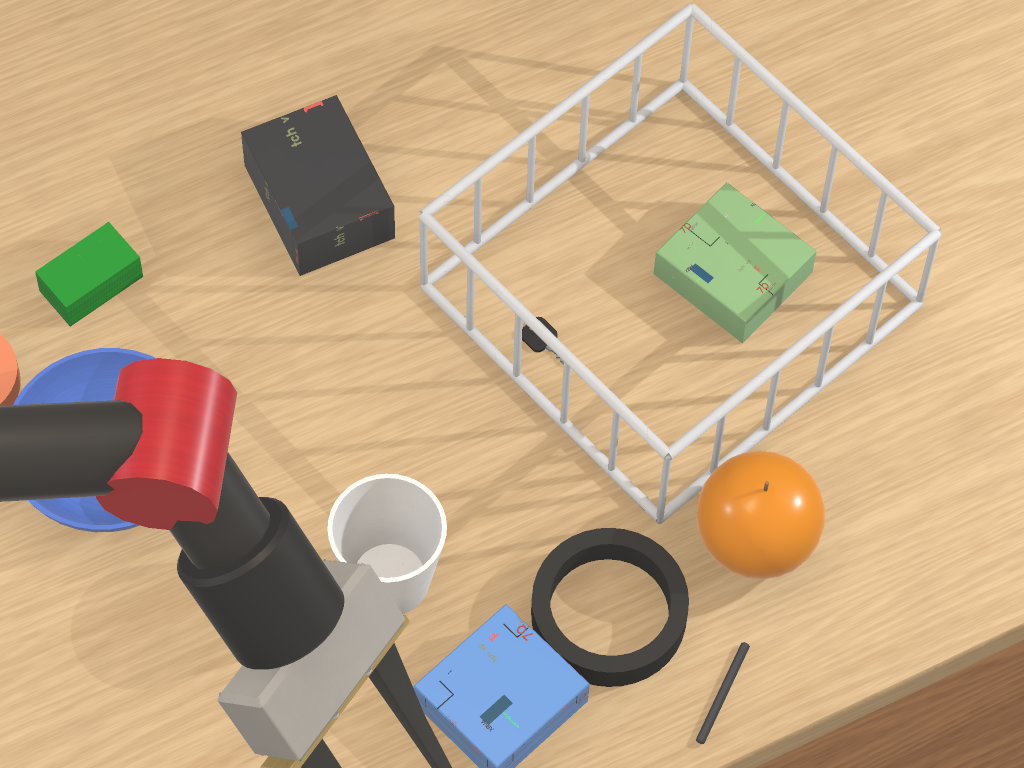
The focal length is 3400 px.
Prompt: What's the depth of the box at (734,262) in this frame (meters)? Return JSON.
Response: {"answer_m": 2.23}

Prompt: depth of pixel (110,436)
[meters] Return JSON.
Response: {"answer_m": 1.79}

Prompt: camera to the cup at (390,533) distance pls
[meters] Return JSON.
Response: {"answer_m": 2.16}

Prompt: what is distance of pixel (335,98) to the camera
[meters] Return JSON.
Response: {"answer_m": 2.27}

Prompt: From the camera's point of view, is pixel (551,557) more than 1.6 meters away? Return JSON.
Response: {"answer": true}

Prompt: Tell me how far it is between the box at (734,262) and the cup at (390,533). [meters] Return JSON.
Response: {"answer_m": 0.29}

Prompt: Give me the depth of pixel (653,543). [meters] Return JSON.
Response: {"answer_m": 2.15}

